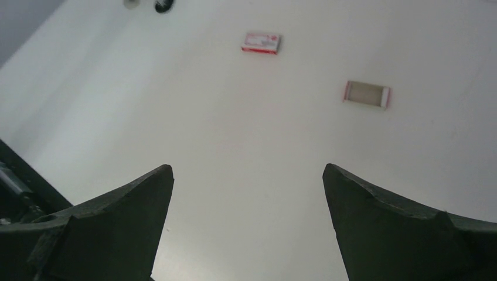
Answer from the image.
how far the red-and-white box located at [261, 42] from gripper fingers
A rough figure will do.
39 centimeters
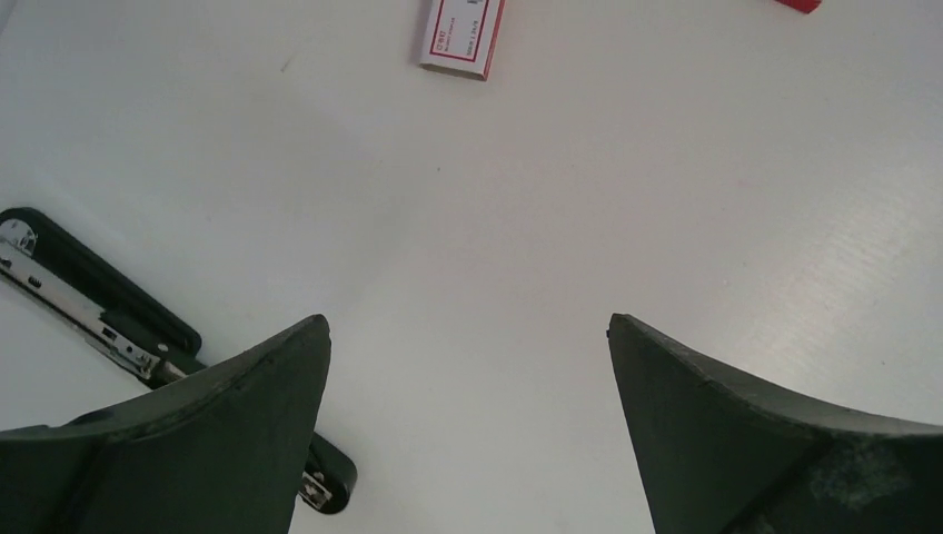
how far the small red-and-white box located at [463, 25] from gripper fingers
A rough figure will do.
19 centimeters
